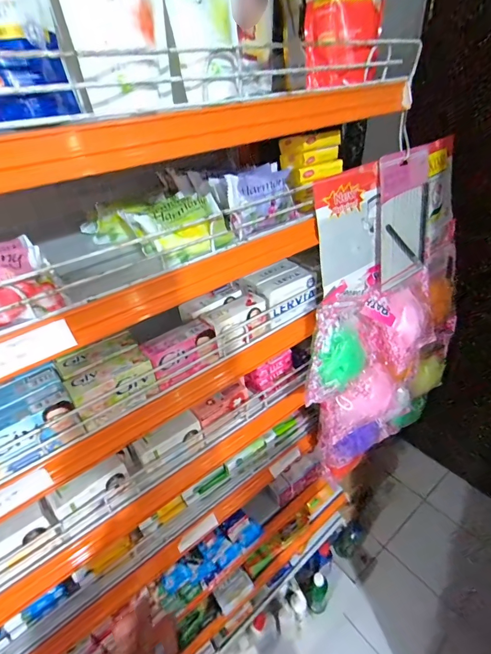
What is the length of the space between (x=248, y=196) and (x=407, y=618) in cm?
159.8

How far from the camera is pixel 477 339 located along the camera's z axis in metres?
0.794

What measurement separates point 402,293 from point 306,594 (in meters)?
1.039

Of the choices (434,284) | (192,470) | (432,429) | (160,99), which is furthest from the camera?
(432,429)

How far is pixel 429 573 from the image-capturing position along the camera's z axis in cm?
131.2

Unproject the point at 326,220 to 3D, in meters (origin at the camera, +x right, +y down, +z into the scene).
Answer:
(0.109, -0.145, 0.488)

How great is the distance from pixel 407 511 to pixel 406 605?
31.1cm

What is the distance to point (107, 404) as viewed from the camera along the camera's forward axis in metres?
0.406

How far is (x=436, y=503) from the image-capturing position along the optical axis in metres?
1.411

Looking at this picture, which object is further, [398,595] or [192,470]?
[398,595]

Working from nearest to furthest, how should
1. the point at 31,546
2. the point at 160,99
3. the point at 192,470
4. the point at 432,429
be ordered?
1. the point at 160,99
2. the point at 31,546
3. the point at 192,470
4. the point at 432,429

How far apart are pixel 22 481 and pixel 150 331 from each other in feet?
0.729

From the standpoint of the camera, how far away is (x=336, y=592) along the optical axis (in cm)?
122.1

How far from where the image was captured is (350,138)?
748mm

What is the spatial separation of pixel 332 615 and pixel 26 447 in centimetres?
127.8

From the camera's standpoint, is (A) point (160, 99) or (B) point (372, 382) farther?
(B) point (372, 382)

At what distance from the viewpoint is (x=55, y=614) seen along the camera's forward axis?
0.512 m

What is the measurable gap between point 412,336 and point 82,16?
0.598 metres

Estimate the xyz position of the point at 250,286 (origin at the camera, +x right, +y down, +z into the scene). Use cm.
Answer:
(0.8, -6.1, 54.7)

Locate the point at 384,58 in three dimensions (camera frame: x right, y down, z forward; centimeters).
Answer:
(17.5, -34.1, 45.6)

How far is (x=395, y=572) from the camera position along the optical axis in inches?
53.18

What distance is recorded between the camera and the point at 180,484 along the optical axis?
606 mm
